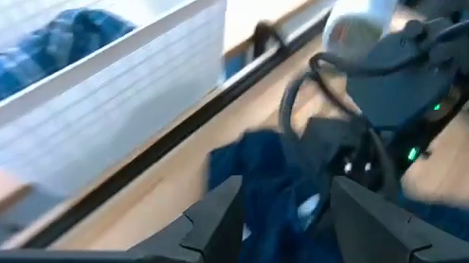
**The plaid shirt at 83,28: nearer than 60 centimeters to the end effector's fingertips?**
yes

